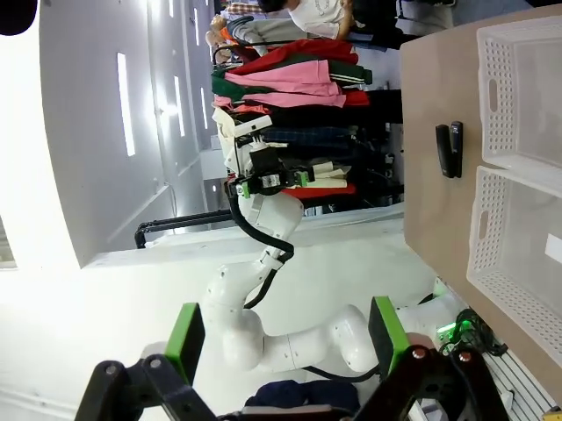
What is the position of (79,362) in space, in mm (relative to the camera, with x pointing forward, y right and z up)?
(1933, -1584, -1155)

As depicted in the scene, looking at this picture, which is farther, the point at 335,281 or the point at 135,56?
the point at 135,56

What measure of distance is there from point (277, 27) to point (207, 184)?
10.446 ft

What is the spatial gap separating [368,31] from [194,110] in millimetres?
4017

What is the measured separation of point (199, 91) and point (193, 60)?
62.8cm

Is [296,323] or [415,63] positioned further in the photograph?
[296,323]

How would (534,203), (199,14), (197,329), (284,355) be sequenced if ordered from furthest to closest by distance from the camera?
1. (199,14)
2. (284,355)
3. (534,203)
4. (197,329)

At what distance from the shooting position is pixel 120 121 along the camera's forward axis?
8.515 ft

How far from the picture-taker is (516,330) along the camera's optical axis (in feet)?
1.47

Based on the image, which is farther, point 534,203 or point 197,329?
point 534,203

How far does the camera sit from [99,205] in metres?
2.17

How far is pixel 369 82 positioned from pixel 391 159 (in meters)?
1.40

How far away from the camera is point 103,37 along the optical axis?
2.22 metres

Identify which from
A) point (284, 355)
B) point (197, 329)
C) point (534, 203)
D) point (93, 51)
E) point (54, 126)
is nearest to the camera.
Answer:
point (197, 329)

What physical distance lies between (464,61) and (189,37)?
5.86m

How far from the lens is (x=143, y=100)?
313.0 centimetres

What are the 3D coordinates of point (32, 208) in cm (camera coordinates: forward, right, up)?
(164.2, -164.6, 4.2)

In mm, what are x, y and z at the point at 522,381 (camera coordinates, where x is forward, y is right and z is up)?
(535, 585, -406)

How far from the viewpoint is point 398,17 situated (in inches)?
65.52

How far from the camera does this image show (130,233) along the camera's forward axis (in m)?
2.60

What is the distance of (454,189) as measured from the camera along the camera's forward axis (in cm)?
64.3

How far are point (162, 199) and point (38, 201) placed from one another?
1.80 m

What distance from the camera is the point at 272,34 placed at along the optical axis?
98.66 inches
